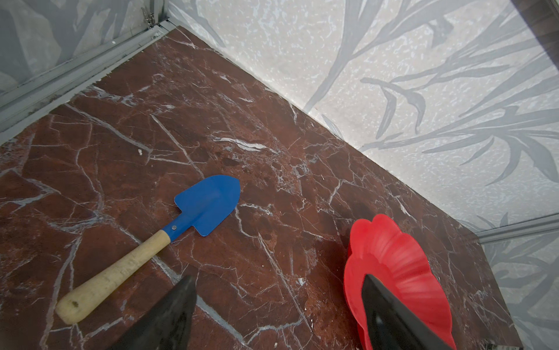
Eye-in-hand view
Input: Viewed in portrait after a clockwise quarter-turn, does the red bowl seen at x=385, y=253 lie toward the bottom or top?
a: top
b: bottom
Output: b
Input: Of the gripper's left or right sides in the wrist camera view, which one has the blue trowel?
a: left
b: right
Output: a
